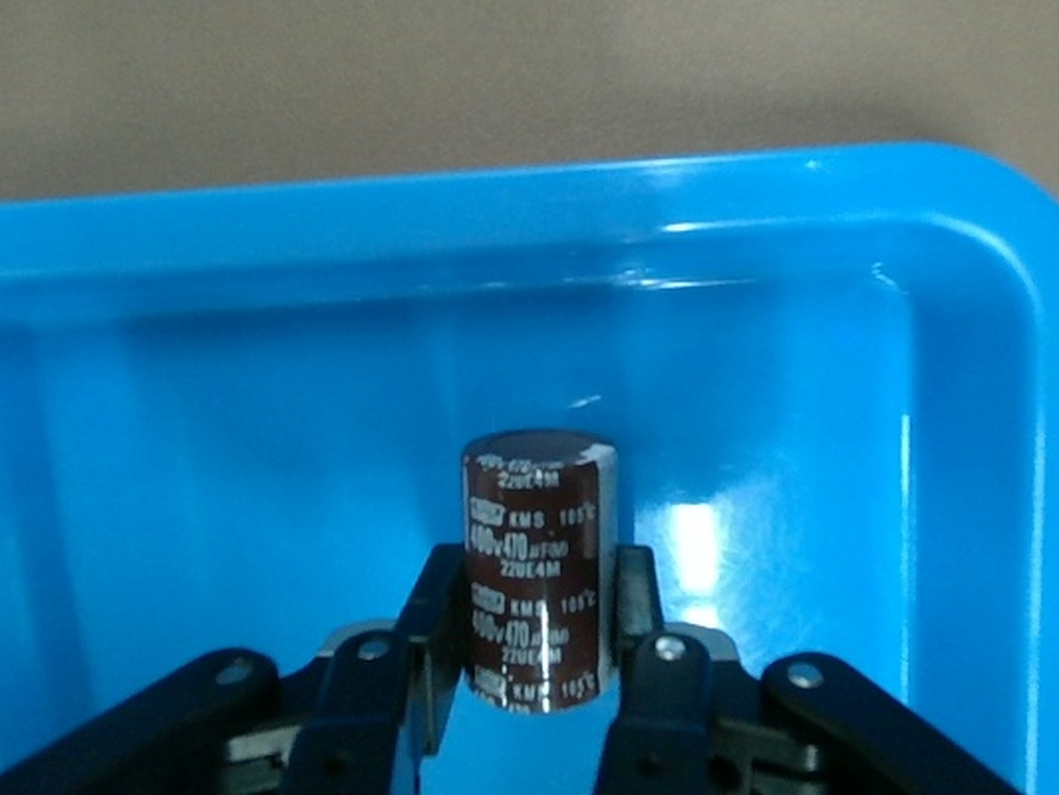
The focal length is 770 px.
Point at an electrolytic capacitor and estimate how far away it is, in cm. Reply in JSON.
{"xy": [537, 567], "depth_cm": 13.5}
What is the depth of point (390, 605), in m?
0.17
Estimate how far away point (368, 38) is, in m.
0.16
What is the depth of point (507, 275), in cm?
14.9
